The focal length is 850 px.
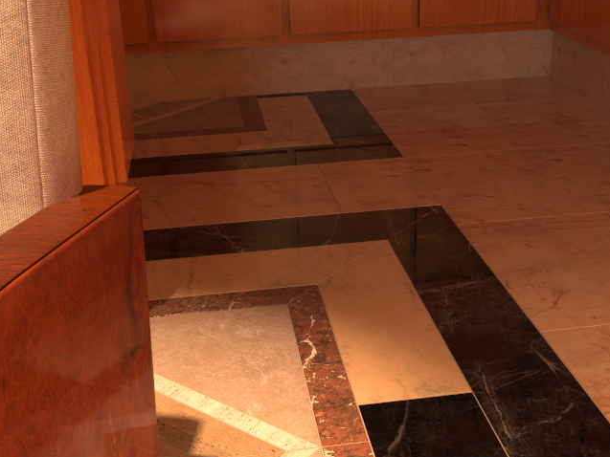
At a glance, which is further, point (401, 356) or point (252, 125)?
point (252, 125)

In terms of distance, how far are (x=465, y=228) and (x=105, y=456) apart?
155 cm

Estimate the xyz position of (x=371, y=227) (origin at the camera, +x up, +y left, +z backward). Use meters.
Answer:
(0.00, -0.20, -2.60)

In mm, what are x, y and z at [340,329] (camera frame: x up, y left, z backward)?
(-241, -85, -2033)

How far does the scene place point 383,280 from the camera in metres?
2.26

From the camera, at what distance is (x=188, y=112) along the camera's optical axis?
3896 mm

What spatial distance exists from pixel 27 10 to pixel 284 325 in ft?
3.56

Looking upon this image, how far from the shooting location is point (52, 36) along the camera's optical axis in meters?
1.22

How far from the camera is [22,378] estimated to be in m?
1.01

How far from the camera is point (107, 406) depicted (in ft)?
4.13

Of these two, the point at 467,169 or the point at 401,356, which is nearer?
the point at 401,356

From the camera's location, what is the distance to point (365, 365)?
188 centimetres

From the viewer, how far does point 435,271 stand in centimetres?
230

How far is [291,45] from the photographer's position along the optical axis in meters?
4.08

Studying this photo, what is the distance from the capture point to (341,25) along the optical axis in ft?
13.2

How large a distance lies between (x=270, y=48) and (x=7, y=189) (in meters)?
2.96

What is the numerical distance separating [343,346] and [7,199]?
37.2 inches

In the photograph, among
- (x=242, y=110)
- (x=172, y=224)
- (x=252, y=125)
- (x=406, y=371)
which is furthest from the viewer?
(x=242, y=110)

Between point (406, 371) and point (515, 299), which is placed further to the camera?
point (515, 299)

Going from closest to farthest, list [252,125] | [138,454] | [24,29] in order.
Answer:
[24,29] → [138,454] → [252,125]

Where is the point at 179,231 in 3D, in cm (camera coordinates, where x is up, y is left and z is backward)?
(-1, 39, -261)

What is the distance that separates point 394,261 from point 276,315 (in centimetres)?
43

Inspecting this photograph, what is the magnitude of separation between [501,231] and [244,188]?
2.98 feet
